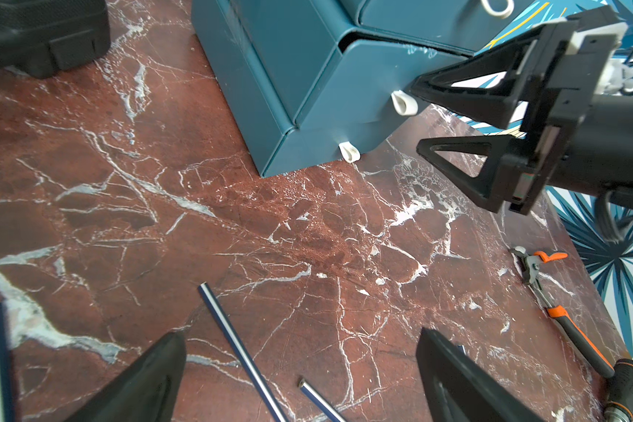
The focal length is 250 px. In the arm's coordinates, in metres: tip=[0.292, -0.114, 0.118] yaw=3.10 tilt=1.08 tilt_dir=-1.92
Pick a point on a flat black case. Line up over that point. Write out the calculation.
Flat black case: at (26, 24)
Spot straight below the gripper: (228, 348)
Gap right in the picture ≈ -0.166 m
Gap up in the picture ≈ 0.169 m
Picture right, in the arm's axes = (cos(yaw), sin(yaw)) = (cos(3.10), sin(3.10)) = (-0.999, 0.042)
Picture up, in the arm's axes = (-sin(yaw), cos(yaw)) = (-0.042, -0.999)
Move = gap right × picture right + gap up × picture up = -0.166 × (-0.999, 0.042) + 0.169 × (-0.042, -0.999) = (0.159, -0.176) m
New position = tip + move = (0.292, -0.114) + (0.159, -0.176) = (0.451, -0.290) m
Distance to move = √(0.159² + (-0.176)²) = 0.237 m
Lined up to begin with (within 0.02 m)? 0.237 ≥ 0.02, so no
